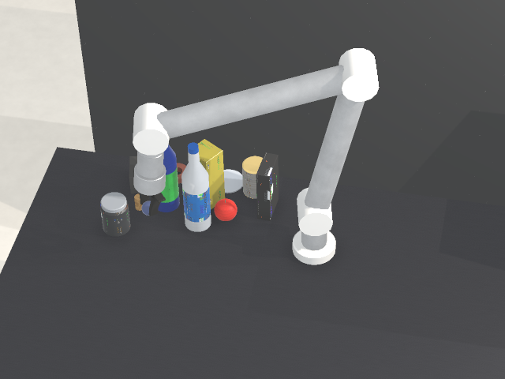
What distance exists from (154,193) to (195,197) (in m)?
0.219

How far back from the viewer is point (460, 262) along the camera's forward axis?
398.0 centimetres

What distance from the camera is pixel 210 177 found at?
4057 millimetres

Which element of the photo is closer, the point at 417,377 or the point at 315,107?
the point at 417,377

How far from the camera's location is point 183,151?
4726 millimetres

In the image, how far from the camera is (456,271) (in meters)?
3.957

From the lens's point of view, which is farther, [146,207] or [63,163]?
[63,163]

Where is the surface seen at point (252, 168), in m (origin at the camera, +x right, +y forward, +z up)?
(-0.001, 4.107, 0.060)

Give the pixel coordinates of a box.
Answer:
(267, 186)

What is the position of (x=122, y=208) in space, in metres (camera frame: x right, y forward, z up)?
(-0.366, 4.009, -0.052)

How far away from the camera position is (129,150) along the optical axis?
4777 mm

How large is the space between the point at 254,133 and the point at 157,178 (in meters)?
0.889

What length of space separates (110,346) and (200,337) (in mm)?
241

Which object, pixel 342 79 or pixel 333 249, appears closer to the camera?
pixel 342 79

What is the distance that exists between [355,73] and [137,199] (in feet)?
2.963

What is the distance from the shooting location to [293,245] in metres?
3.994

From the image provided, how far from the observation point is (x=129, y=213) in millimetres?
4059

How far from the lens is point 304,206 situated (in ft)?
12.722
